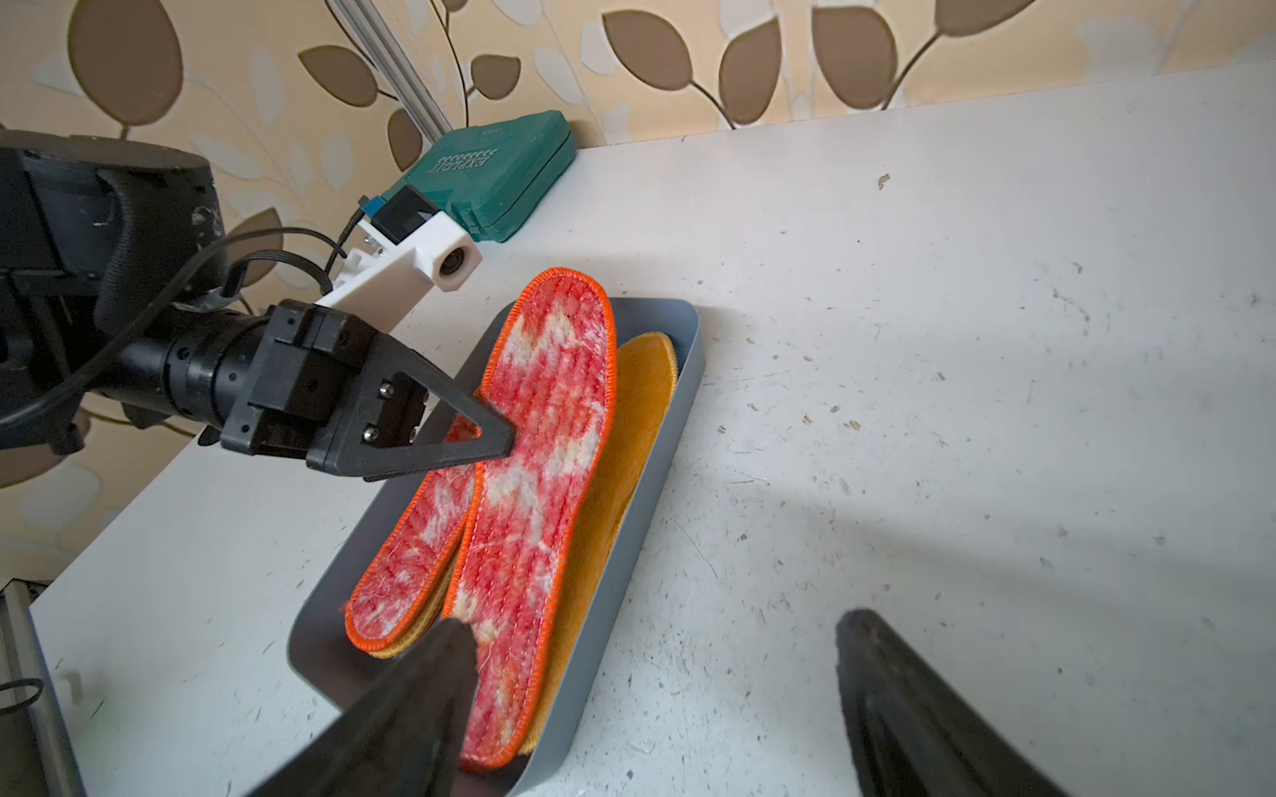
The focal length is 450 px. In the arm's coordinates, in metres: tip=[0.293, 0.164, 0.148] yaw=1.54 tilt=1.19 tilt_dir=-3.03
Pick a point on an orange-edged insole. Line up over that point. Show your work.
Orange-edged insole: at (551, 366)
Where the gripper would land: (757, 722)
Error right in the picture ≈ -0.080 m
Error up in the picture ≈ 0.149 m
Picture right, in the arm's axes = (cos(yaw), sin(yaw)) = (cos(1.54), sin(1.54)) = (0.031, 1.000)
Picture up, in the arm's axes = (-sin(yaw), cos(yaw)) = (-1.000, 0.031)
Move = error right × picture right + error up × picture up = -0.080 × (0.031, 1.000) + 0.149 × (-1.000, 0.031) = (-0.151, -0.075) m
New position = tip + move = (0.293, 0.164) + (-0.151, -0.075) = (0.142, 0.089) m
Length of the move = √((-0.151)² + (-0.075)²) = 0.169 m
Lined up to begin with (within 0.02 m)? 0.169 ≥ 0.02, so no
